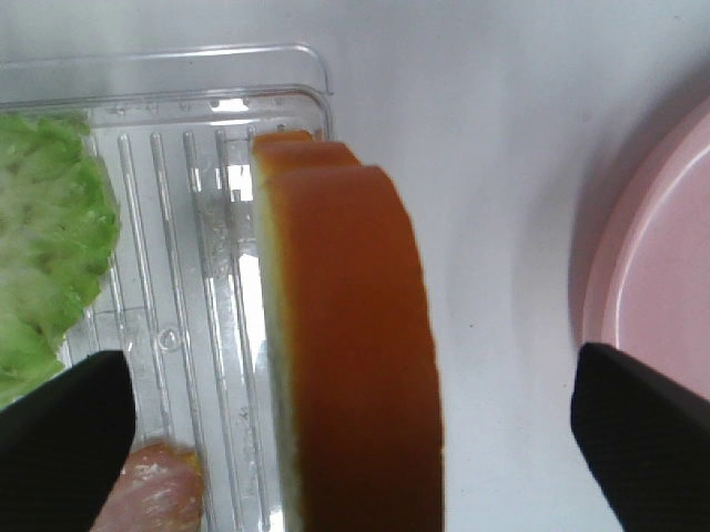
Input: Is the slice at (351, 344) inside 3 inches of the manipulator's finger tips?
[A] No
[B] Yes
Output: [B]
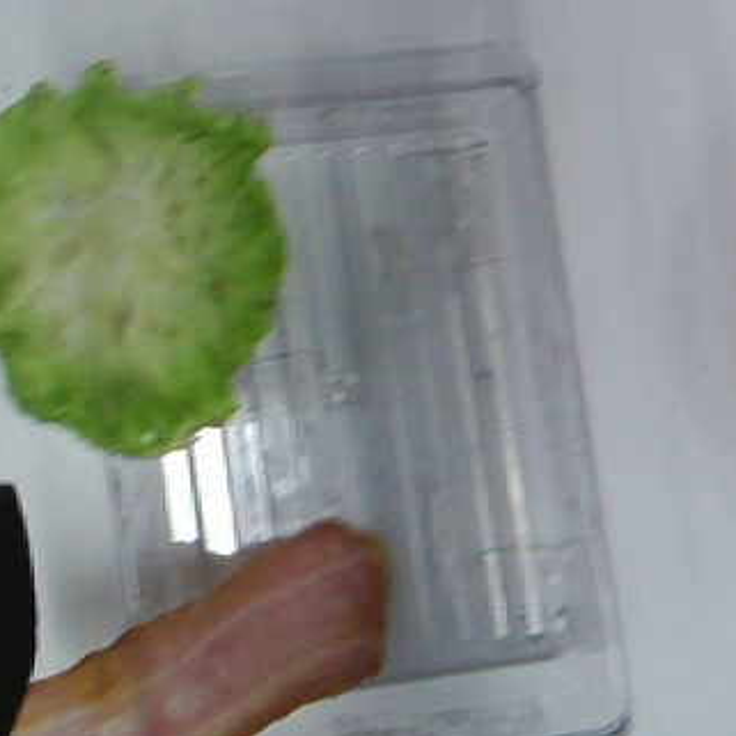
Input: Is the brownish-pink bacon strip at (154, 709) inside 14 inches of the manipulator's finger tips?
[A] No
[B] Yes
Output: [B]
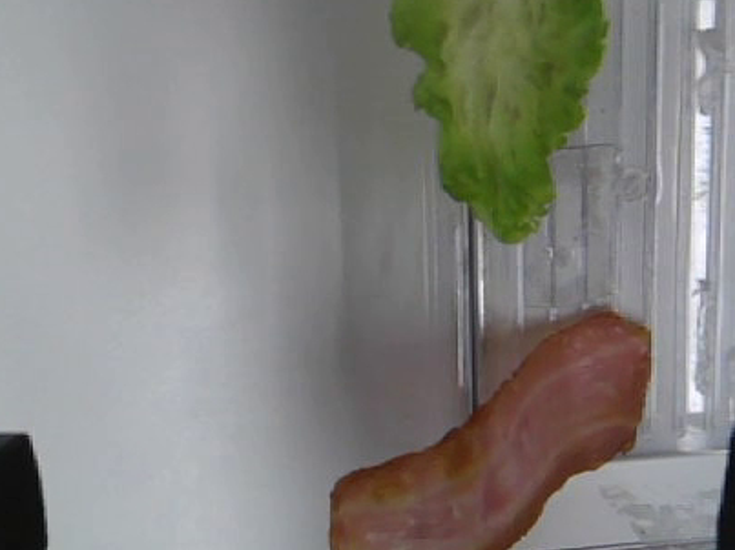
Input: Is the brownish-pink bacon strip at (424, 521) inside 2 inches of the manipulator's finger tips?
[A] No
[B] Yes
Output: [A]
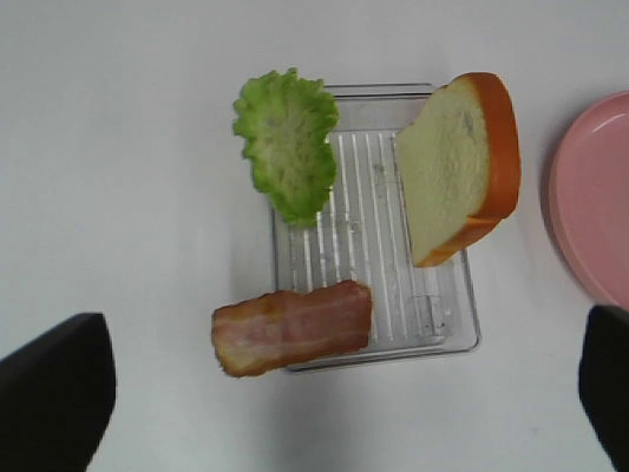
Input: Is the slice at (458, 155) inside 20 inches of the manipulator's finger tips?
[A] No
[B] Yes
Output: [B]
